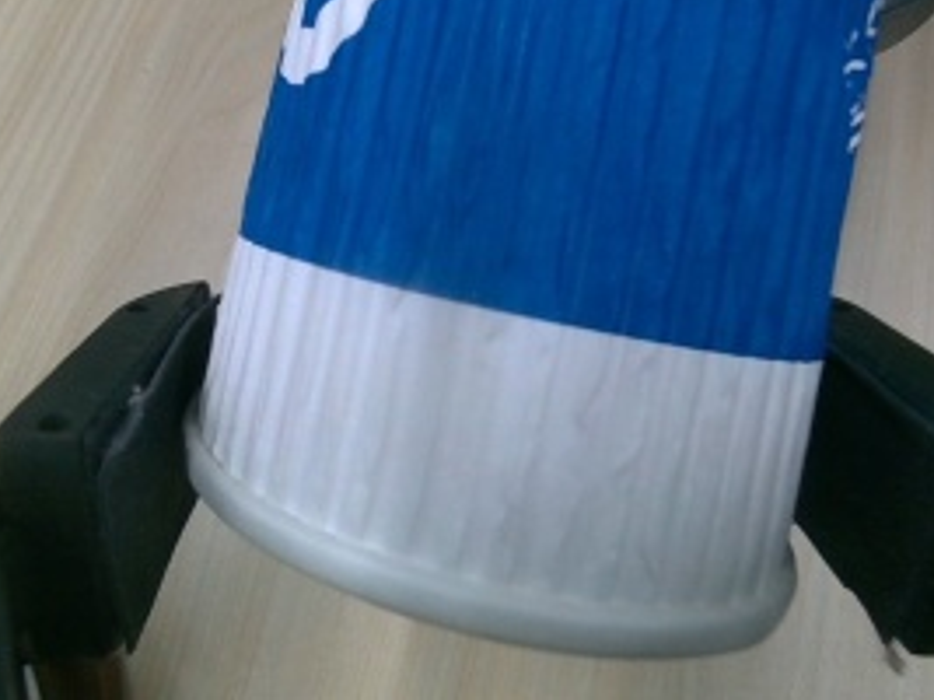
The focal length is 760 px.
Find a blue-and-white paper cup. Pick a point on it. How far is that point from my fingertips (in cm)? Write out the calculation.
Where the fingertips would meet: at (471, 330), depth ≈ 11.4 cm
Blue-and-white paper cup: at (501, 421), depth ≈ 7.4 cm
Forward = object depth − fingertip depth = 7.4 − 11.4 = -4.0 cm
Right of the fingertips ≈ 0.0 cm
Down from the fingertips ≈ 0.6 cm
Distance = √(forward² + right² + down²) = √((-4.0)² + 0.0² + 0.6²) = 4.0 cm
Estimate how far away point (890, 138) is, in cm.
23.5
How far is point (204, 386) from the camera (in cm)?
8.1
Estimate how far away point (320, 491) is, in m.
0.079
